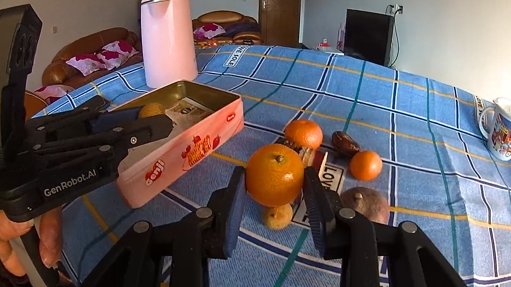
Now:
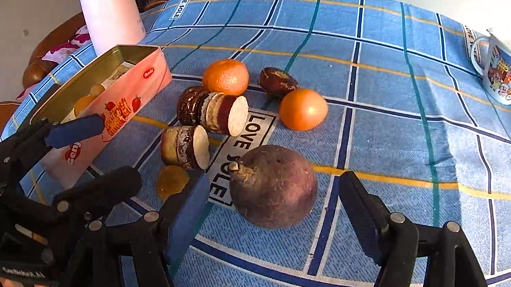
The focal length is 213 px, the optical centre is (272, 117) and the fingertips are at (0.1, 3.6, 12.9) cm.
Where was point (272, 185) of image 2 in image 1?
[372, 209]
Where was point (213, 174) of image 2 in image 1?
[304, 208]
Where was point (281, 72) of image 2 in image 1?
[347, 136]
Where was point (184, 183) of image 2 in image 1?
[290, 212]
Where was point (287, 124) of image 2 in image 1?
[356, 175]
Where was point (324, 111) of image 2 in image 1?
[380, 167]
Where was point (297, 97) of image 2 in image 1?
[366, 156]
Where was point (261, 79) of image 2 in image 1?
[334, 140]
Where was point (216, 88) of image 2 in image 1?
[302, 143]
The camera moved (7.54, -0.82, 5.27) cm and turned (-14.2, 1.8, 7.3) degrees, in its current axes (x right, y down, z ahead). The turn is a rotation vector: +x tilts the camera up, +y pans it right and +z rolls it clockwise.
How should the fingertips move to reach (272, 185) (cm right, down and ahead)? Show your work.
In image 1: (372, 209)
Lens distortion: too large to triangulate
Estimated depth ≈ 9.5 cm
Right of the camera = (x - centre x) · depth / focal length = (272 - 272) · 9.5 / 213 = 0.0 cm
Down from the camera = (y - centre y) · depth / focal length = (185 - 117) · 9.5 / 213 = 3.0 cm
Offset = (right, down, depth) - fingertips = (0.0, 3.0, 9.5) - (0.1, 3.6, 12.9) = (-0.1, -0.6, -3.4) cm
Would the fingertips close on that exact spot? maybe
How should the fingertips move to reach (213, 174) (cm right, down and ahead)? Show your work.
In image 1: (304, 208)
Lens distortion: too large to triangulate
Estimated depth ≈ 14.8 cm
Right of the camera ≈ -4.4 cm
Down from the camera ≈ 4.2 cm
Offset = (right, down, depth) - fingertips = (-4.4, 4.2, 14.8) - (0.1, 3.6, 12.9) = (-4.5, 0.6, 1.9) cm
Would the fingertips close on that exact spot? no
